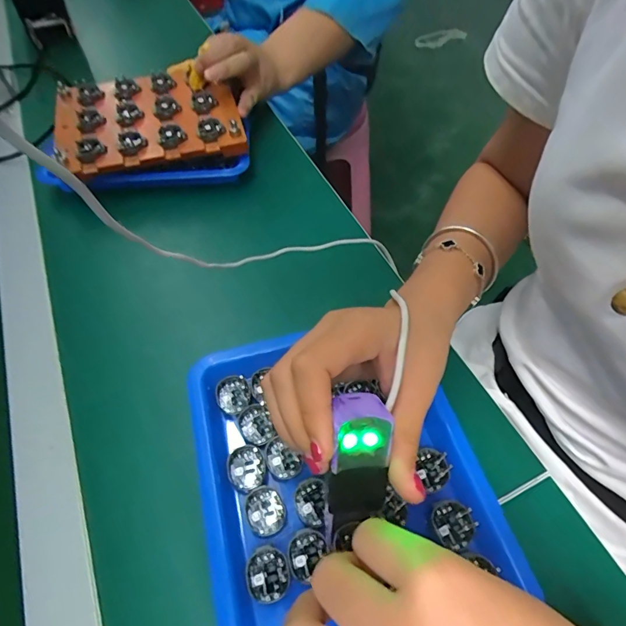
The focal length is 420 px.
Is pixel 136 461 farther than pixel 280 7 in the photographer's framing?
No

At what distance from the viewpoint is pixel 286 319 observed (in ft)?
1.44

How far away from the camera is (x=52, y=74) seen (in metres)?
0.57

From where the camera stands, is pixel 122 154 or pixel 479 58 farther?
pixel 479 58

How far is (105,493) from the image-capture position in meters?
0.30

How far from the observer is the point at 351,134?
987mm

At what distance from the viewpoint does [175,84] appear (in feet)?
1.58

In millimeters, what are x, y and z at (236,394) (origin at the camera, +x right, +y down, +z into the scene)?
(-57, 60, 315)

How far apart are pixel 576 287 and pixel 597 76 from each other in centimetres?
9.8

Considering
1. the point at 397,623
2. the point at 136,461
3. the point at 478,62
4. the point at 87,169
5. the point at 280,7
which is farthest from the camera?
the point at 478,62

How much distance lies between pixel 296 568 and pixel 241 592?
0.04m

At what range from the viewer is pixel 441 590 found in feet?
0.42

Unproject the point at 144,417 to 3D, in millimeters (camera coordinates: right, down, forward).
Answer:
(-137, 85, 347)

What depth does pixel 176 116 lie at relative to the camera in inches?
17.71

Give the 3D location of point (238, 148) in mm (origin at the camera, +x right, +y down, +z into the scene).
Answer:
(-77, -169, 438)

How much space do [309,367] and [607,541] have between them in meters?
0.28

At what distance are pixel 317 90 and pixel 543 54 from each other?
2.030 feet

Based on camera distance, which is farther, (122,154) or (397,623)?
(122,154)

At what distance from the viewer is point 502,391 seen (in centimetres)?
33.9

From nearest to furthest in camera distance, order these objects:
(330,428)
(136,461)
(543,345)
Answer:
(330,428), (543,345), (136,461)

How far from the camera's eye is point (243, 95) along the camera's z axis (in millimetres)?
465

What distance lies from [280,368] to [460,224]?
0.21 meters

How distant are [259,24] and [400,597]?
0.86 m
